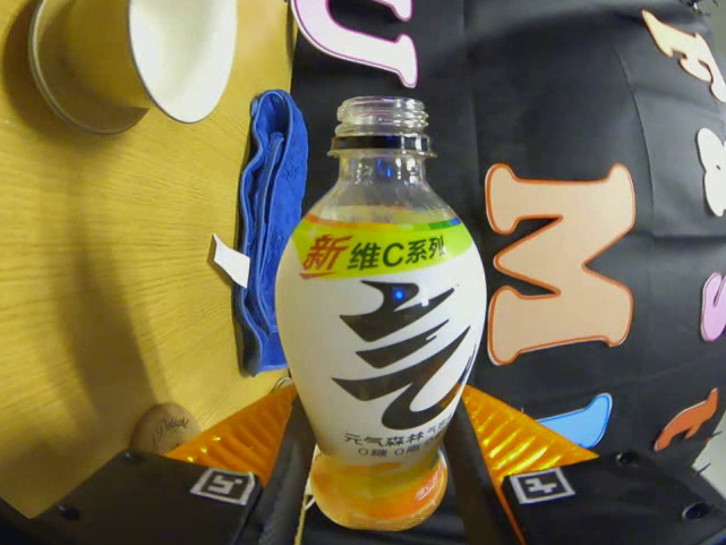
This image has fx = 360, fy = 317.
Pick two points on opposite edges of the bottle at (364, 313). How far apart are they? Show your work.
Real span ≈ 5.6 cm
Opposite edges: (276, 313), (484, 313)
Span in pixels = 484 − 276 = 208 px
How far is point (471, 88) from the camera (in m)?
0.681
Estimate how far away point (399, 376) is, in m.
0.084
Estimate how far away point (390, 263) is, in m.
0.083
